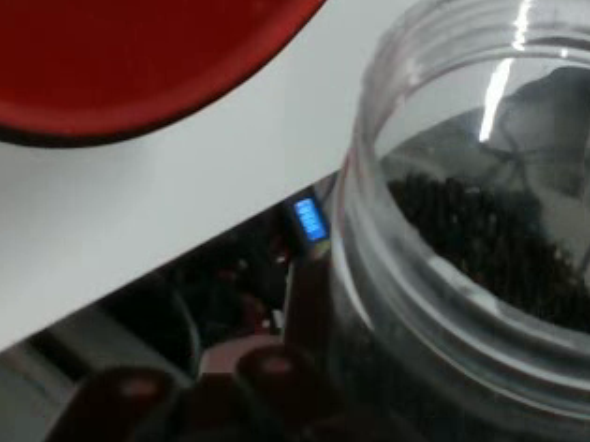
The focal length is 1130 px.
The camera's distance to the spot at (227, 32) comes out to 10.1 inches.
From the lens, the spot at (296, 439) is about 4.9 inches away.
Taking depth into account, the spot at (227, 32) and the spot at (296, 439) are 5.9 inches apart.
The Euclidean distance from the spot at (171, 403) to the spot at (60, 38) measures 4.7 inches.
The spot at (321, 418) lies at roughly 5.0 inches from the camera.
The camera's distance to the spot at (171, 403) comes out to 5.4 inches.
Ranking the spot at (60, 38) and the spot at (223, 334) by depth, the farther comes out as the spot at (223, 334).
